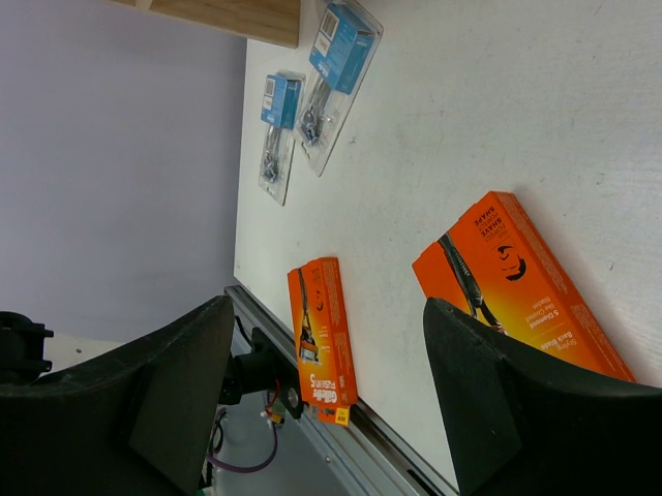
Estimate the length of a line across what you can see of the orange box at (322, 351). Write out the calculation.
True span ≈ 19.6 cm
Edges: (310, 262), (333, 422)
Span in the image = √((333 − 310)² + (422 − 262)²) = 162 px
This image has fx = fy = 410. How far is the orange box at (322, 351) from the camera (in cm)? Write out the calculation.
Distance = focal length × true span ÷ span in the image = 410 × 19.6 ÷ 162 = 49.6 cm
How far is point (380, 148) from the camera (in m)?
0.429
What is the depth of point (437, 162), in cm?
36.1
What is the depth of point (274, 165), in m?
0.650
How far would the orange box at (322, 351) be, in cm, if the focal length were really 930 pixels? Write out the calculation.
Distance = focal length × true span ÷ span in the image = 930 × 19.6 ÷ 162 = 112.5 cm
